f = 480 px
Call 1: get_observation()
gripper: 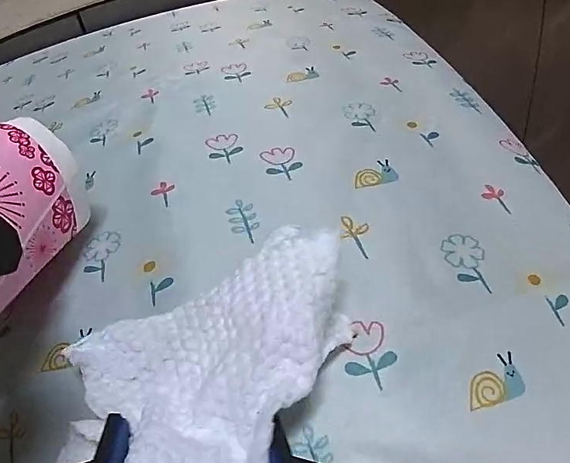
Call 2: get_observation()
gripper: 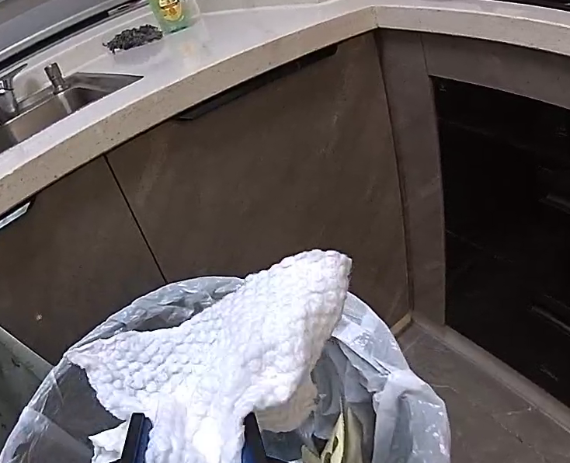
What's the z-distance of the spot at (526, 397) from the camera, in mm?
Approximately 939 millimetres.
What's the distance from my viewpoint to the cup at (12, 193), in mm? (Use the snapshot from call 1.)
Approximately 145 millimetres.
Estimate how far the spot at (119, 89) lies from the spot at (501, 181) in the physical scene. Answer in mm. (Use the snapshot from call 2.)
Approximately 618 millimetres.
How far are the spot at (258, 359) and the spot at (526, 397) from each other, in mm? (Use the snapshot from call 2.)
Approximately 1044 millimetres.
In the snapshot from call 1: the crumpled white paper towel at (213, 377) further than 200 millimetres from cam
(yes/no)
No.
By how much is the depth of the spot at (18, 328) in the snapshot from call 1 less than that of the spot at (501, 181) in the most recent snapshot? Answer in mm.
602 millimetres.
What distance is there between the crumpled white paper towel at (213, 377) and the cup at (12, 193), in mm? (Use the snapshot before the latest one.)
Approximately 95 millimetres.
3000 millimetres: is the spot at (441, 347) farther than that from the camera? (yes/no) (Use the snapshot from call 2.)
No.
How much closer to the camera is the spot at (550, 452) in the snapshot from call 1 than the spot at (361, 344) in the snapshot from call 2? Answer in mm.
141 millimetres.
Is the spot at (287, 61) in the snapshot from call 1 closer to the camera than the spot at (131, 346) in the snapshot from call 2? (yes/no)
No.
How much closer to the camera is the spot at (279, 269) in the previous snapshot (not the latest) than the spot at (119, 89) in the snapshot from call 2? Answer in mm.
511 millimetres.
